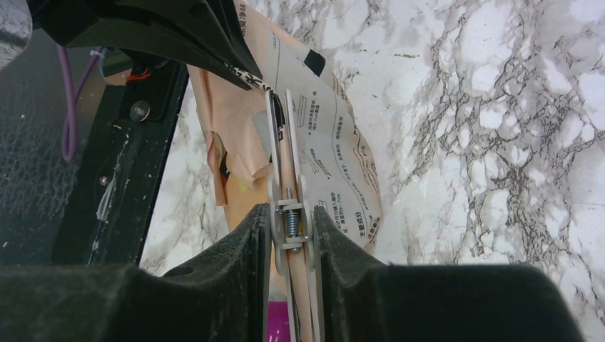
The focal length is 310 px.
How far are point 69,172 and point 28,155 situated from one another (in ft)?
0.282

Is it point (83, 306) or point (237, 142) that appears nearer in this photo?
point (83, 306)

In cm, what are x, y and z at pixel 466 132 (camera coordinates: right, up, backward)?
(16.3, 4.1, -30.9)

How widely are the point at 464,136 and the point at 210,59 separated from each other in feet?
0.834

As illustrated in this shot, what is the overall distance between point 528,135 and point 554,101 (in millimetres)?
43

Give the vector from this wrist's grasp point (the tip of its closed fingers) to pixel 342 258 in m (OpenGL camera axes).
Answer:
(0.016, -0.004, 0.066)

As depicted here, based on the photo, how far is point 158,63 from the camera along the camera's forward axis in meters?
0.411

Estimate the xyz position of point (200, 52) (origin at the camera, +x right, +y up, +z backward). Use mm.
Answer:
(-56, 65, -165)

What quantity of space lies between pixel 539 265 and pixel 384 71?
239 mm

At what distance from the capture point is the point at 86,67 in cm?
45.1

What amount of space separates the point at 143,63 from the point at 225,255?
1.357ft

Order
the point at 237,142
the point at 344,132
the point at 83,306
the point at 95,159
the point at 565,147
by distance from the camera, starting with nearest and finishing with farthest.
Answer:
1. the point at 83,306
2. the point at 237,142
3. the point at 344,132
4. the point at 565,147
5. the point at 95,159

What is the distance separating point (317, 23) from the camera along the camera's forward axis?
38.1cm

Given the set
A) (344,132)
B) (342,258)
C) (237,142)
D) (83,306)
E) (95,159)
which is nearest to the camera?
(83,306)

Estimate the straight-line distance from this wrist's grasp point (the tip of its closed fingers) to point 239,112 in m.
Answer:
0.104

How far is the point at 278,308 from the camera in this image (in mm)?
288

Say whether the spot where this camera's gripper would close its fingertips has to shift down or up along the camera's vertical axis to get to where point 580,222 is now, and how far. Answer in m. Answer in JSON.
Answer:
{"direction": "down", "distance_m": 0.025}

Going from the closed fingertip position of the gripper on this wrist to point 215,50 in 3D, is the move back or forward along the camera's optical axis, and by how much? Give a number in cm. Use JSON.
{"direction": "forward", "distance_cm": 1.9}

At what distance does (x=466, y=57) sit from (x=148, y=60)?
386 mm

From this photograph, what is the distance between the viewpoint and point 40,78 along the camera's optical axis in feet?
1.549

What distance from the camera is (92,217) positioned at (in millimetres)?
386

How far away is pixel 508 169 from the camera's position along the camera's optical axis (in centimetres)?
29.2

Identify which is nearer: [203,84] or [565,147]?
[203,84]

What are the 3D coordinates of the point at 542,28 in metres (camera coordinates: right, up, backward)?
(0.246, 0.150, -0.316)

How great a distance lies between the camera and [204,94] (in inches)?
9.48

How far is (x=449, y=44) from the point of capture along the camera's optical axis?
335mm

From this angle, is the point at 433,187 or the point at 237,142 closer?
the point at 237,142
